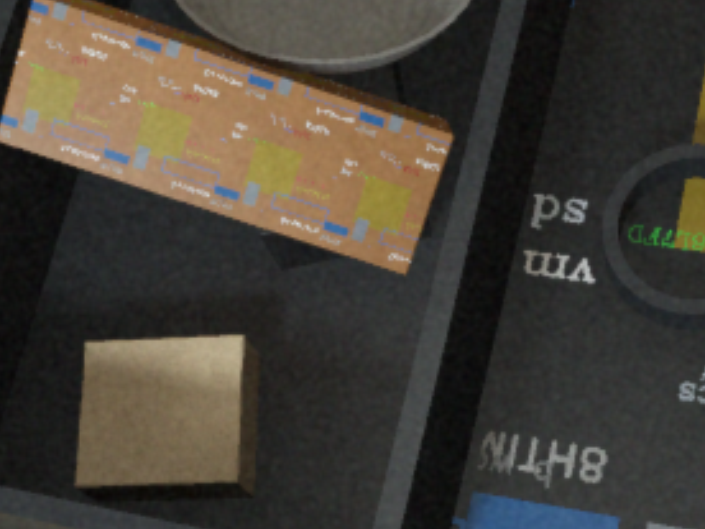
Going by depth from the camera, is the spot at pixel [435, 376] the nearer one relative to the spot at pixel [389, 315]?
yes

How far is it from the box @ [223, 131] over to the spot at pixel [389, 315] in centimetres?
15.9 cm

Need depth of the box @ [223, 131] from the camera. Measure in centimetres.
69.4 cm

